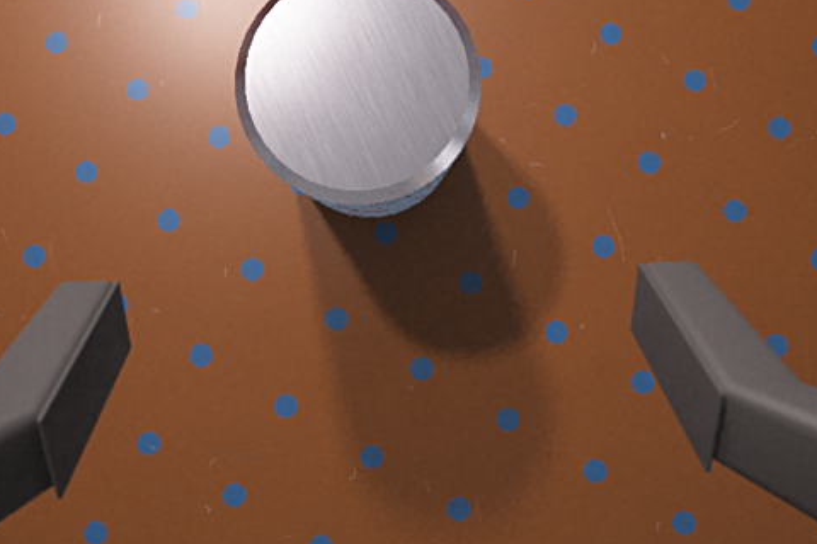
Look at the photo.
Where is the can left-right relative to the gripper fingers, and how far?
left 0.5 cm
How far am I from the point at x=601, y=303, measured at the fingertips?
about 23.1 cm
Distance of the point at x=380, y=138 from the gripper fingertips?
about 11.0 cm
